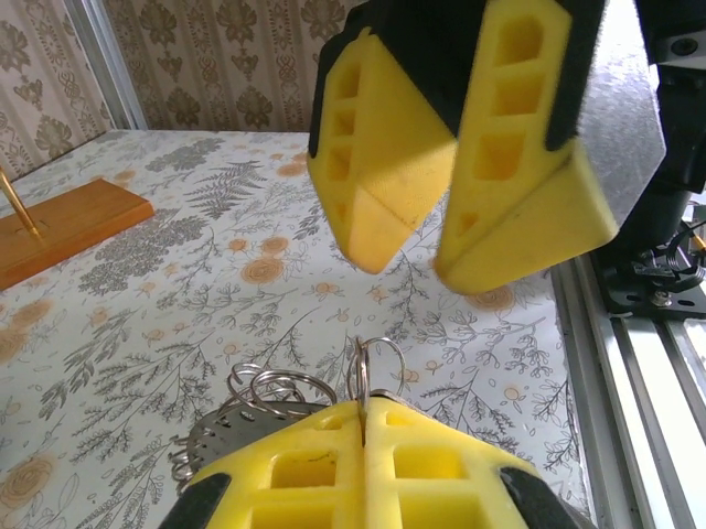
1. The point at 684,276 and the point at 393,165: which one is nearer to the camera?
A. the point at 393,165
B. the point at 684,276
A
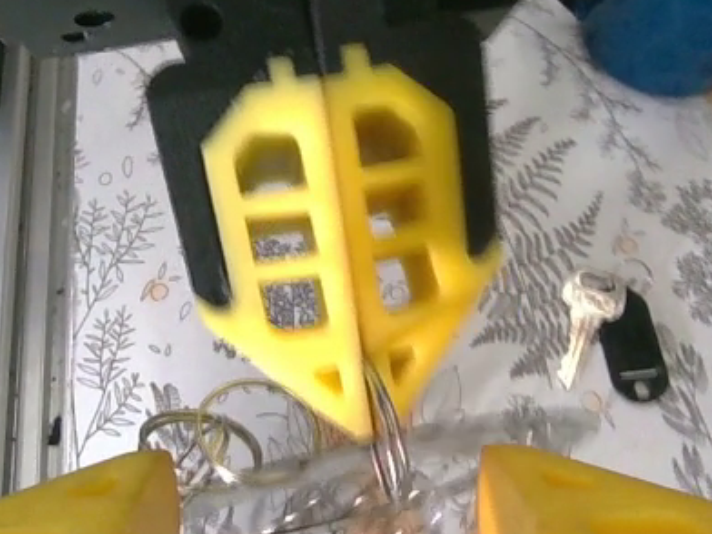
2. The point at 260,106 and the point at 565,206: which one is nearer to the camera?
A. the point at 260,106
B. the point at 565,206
A
